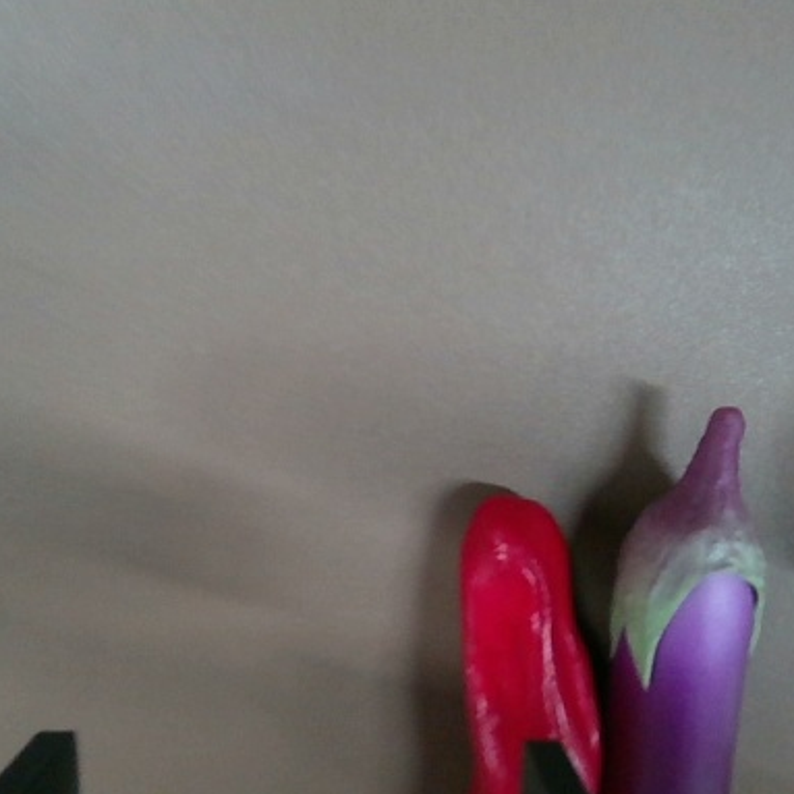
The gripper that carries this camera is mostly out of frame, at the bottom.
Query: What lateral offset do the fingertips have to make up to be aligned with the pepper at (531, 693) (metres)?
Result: right 0.057m
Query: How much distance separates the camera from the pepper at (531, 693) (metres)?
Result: roughly 0.209m
